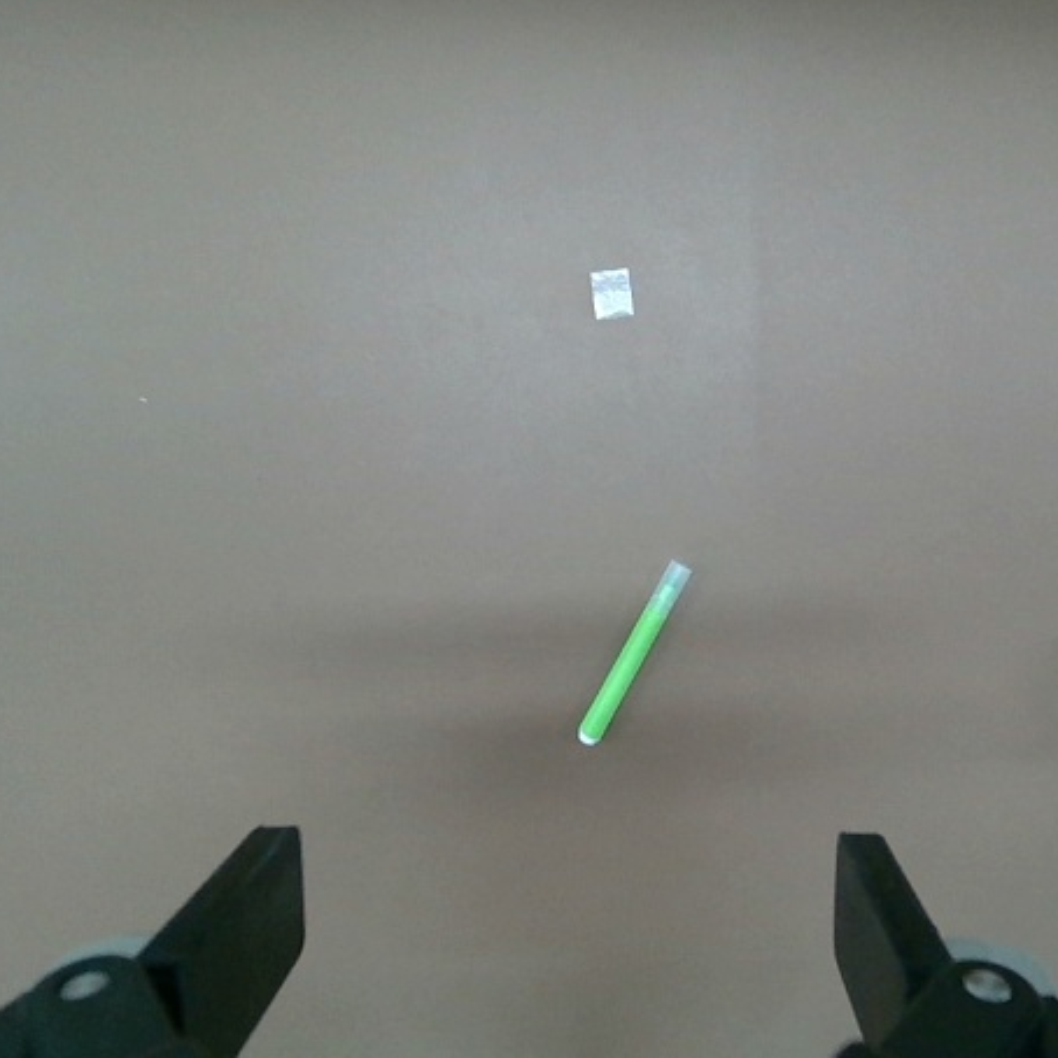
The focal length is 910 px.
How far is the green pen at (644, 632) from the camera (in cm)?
59.0
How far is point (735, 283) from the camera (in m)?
0.565
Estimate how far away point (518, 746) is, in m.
0.593
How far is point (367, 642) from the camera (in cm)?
58.4
